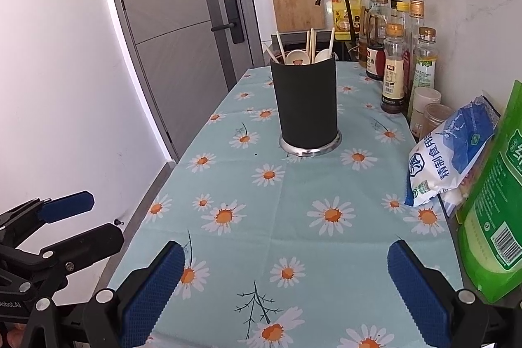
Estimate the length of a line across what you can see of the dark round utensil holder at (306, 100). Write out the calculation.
Real size ≈ 10.0 cm
Edges: (278, 109), (336, 105)
Apparent size = √((336 - 278)² + (109 - 105)²) = 58 px
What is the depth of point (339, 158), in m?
0.431
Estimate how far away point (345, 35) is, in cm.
111.3
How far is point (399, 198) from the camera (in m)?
0.344
